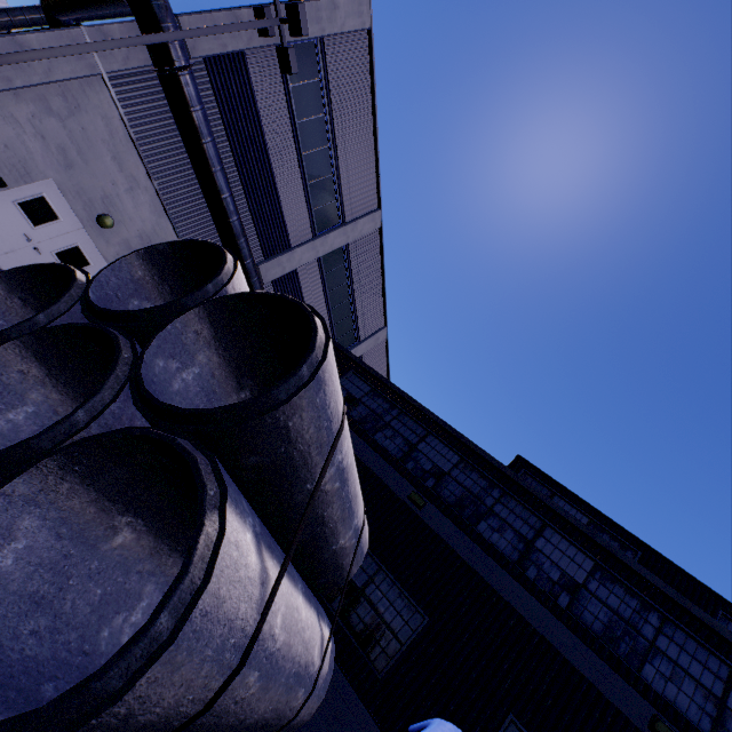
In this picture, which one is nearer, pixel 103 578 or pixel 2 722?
pixel 2 722

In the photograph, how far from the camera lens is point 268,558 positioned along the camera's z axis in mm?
3461

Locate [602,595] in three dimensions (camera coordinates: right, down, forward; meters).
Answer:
(5.27, 5.12, 8.16)

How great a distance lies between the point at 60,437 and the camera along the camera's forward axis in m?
3.23

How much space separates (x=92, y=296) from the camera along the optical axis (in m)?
4.79

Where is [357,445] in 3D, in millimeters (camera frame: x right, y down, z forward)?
(-263, 2435, 11211)

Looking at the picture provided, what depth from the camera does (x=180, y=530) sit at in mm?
4395

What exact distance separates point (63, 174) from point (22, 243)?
7.86 feet

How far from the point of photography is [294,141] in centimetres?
1470

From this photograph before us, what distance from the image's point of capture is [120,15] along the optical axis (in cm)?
2542

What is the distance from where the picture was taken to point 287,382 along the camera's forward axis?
3.37 metres

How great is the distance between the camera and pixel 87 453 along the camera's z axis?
3.14 m

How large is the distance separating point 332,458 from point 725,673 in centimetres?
926

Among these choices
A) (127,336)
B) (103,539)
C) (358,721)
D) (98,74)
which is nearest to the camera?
(103,539)

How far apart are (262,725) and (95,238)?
1366cm

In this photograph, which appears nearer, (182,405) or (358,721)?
(182,405)

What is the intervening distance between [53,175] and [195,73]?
529cm

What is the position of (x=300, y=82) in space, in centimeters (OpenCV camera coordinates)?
(-249, -1073, 1388)

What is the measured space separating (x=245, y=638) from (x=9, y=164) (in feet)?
44.1

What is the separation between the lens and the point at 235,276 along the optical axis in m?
5.00

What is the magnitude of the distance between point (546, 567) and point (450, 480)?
295 centimetres

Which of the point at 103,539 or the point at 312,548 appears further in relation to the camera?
the point at 312,548

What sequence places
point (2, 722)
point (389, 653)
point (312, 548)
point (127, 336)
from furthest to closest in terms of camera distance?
1. point (389, 653)
2. point (312, 548)
3. point (127, 336)
4. point (2, 722)
